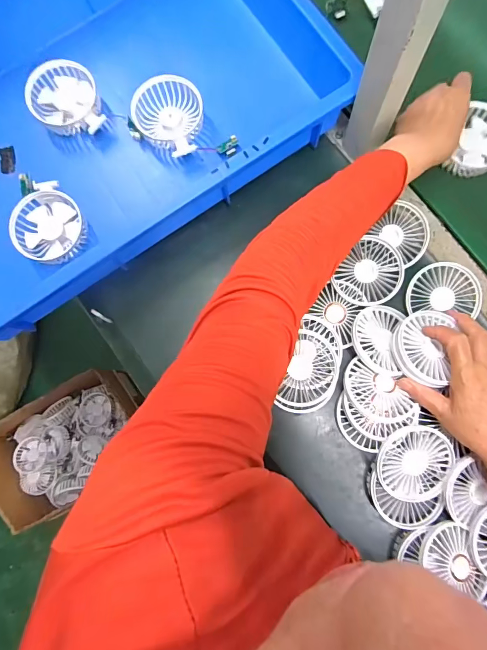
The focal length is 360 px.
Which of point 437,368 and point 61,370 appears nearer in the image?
point 437,368

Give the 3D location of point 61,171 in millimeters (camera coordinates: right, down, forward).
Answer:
(-245, -206, 505)

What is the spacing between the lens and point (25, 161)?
51.0 centimetres

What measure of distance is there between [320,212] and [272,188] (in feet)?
0.64

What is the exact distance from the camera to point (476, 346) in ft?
1.26

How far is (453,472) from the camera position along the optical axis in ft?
1.28

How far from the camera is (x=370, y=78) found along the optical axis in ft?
1.23

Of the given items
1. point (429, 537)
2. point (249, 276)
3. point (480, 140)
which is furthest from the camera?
point (480, 140)

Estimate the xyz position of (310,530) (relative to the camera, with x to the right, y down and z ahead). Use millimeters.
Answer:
(55, 168, 286)

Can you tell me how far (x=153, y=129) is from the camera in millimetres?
492

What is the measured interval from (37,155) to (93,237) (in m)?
0.15

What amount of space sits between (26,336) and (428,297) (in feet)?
3.57

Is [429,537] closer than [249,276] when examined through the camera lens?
No

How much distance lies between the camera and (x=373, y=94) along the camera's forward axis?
38.3 centimetres

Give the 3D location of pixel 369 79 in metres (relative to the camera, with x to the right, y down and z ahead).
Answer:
(0.130, -0.251, 0.377)

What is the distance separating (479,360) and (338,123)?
34.5 centimetres

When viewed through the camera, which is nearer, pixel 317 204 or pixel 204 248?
pixel 317 204

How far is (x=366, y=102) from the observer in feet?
1.30

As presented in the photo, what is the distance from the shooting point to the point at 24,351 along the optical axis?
1.09 meters

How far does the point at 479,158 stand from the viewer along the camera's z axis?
1.495 feet

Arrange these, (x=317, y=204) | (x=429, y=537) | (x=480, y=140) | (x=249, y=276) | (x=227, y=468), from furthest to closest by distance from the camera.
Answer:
(x=480, y=140), (x=429, y=537), (x=317, y=204), (x=249, y=276), (x=227, y=468)

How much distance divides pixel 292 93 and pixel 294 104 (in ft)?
0.05

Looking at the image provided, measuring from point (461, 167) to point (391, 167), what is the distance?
18.6 cm
